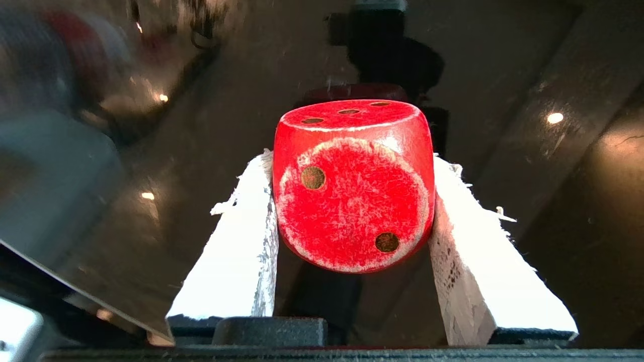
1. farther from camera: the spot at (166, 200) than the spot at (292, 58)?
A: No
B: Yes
B
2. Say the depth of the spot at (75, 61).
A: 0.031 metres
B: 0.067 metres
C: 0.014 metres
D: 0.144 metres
D
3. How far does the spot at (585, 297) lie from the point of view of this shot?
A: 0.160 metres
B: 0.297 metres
A
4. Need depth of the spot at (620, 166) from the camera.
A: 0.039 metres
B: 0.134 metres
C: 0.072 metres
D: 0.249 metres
B
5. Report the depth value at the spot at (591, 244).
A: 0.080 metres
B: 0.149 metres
B
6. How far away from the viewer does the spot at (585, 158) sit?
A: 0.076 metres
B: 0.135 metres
B
